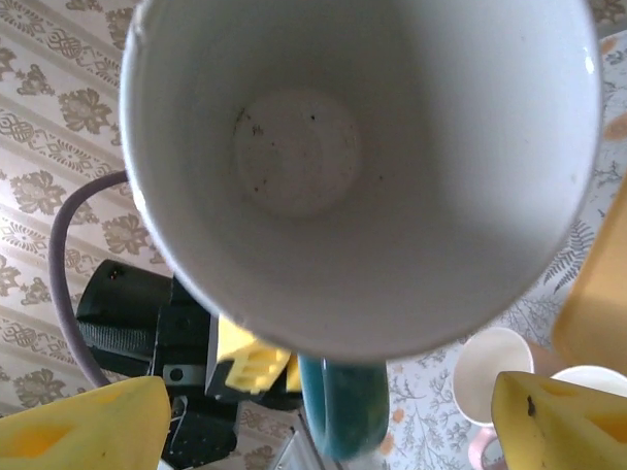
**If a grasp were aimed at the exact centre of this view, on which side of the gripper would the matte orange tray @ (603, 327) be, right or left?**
right

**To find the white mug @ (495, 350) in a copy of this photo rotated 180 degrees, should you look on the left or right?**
left

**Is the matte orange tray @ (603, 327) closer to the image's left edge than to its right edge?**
no

